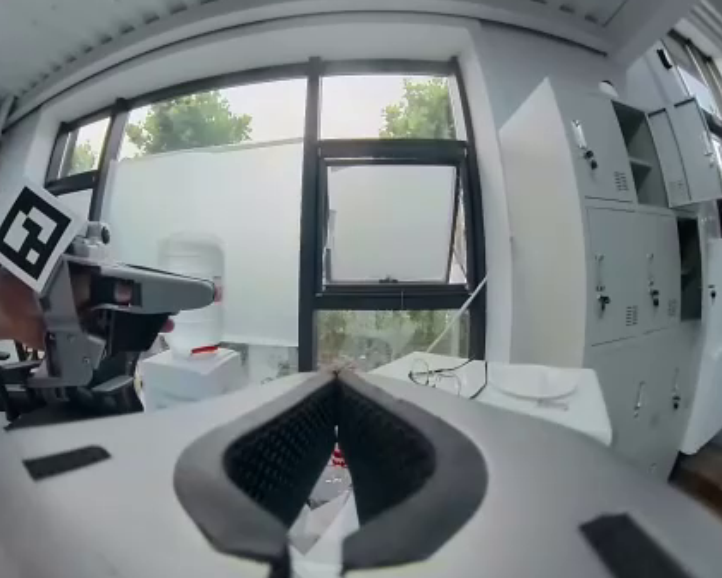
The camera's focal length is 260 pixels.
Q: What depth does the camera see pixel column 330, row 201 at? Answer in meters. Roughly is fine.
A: 1.45 meters
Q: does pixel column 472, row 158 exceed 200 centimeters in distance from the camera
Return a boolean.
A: false
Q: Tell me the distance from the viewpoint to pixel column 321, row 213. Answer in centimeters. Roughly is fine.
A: 133 centimeters
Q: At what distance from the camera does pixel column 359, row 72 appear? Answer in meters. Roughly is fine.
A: 1.31 meters
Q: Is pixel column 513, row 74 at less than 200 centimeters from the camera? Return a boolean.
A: true
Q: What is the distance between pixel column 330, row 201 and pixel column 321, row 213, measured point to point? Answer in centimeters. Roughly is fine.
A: 17 centimeters
